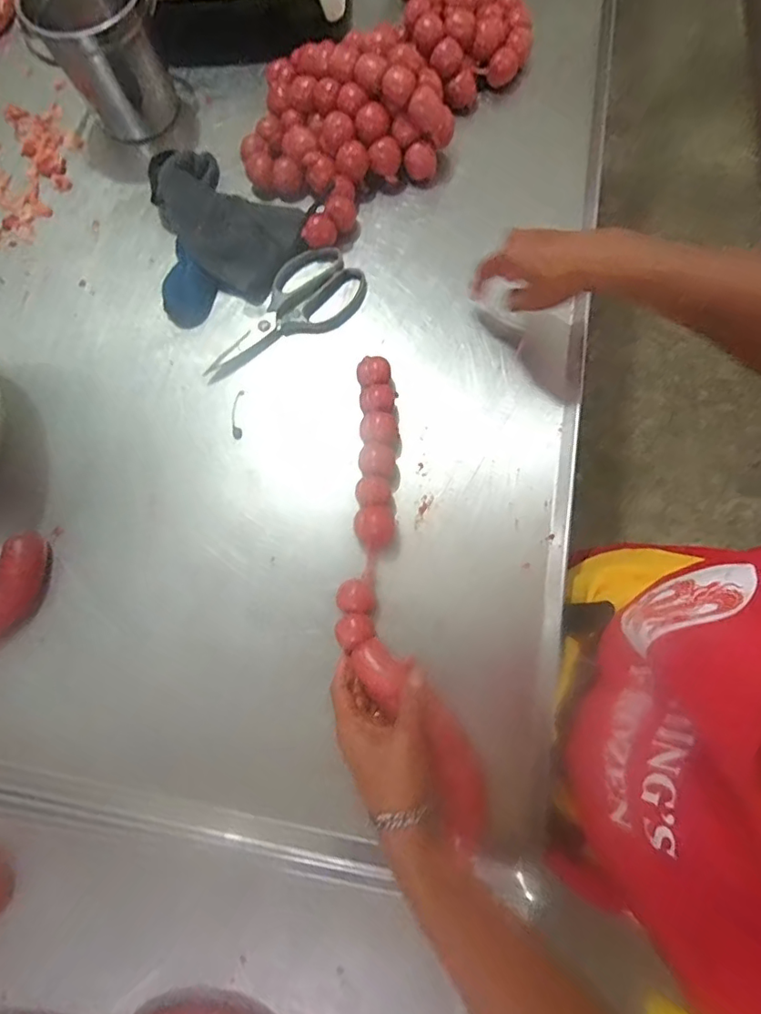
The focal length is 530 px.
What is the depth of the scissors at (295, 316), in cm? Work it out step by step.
Edge pixels: (203, 374), (363, 302)
True size across the view ~ 19.4 cm
Size in pixels = sqrt((363 - 203)**2 + (374 - 302)**2) = 175 px
Depth = focal length * true size / size in pixels = 530 * 19.4 / 175 = 58.8 cm
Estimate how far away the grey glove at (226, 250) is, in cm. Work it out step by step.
Edge pixels: (190, 150), (189, 329)
True size across the view ~ 20.5 cm
Size in pixels = sqrt((190 - 189)**2 + (329 - 150)**2) = 179 px
Depth = focal length * true size / size in pixels = 530 * 20.5 / 179 = 60.7 cm
